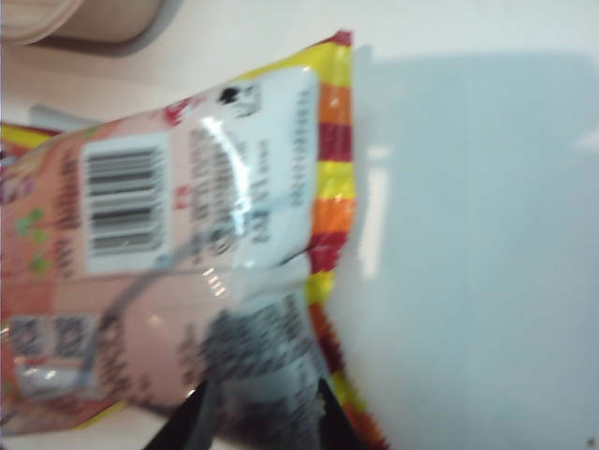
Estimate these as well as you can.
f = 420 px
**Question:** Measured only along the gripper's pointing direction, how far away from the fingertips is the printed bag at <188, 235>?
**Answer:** 1.3 in.

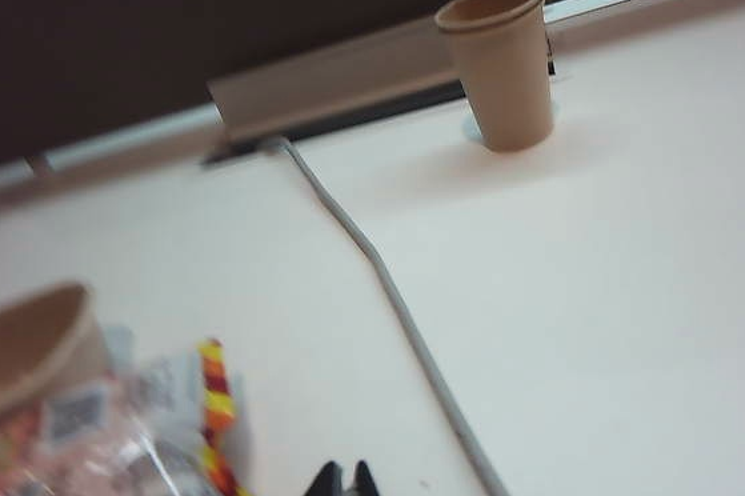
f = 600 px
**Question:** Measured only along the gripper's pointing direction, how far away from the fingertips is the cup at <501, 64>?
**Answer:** 13.4 in.

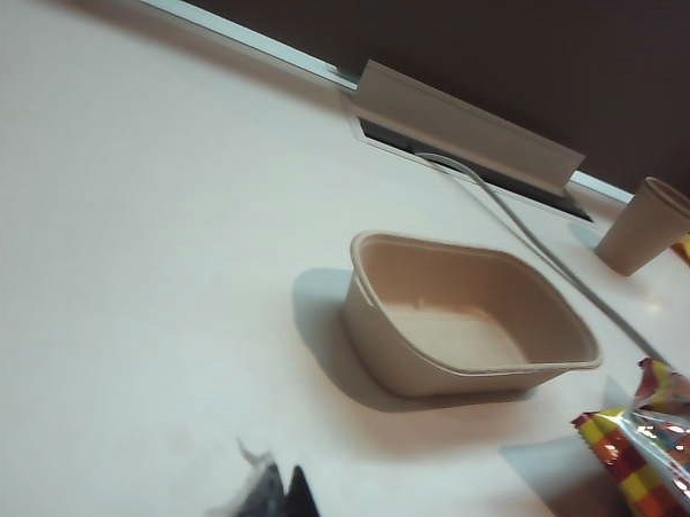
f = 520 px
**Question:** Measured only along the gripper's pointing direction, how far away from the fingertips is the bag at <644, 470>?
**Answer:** 4.9 in.

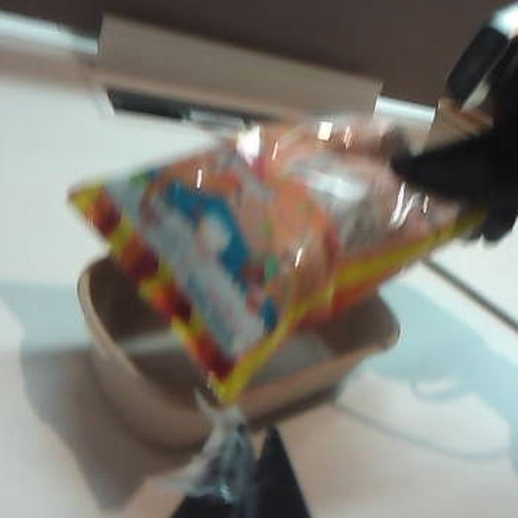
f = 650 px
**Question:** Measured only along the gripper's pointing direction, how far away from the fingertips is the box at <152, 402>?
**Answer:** 5.6 in.

